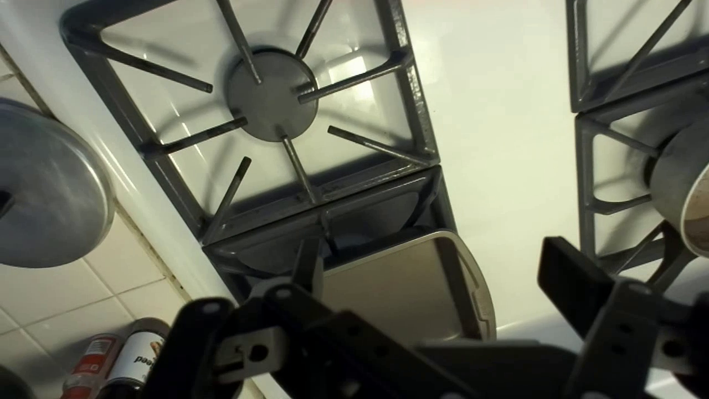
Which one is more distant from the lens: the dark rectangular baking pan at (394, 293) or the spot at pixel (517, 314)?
The spot at pixel (517, 314).

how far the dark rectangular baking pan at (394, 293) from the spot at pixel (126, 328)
30.4 centimeters.

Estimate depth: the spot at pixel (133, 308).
44.9 centimeters.

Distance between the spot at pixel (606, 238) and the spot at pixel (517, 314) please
14.6 centimeters.

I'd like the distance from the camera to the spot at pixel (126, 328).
45.9 centimeters.

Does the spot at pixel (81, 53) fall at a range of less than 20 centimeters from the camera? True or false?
False.

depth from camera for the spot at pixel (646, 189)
46.9 centimeters.

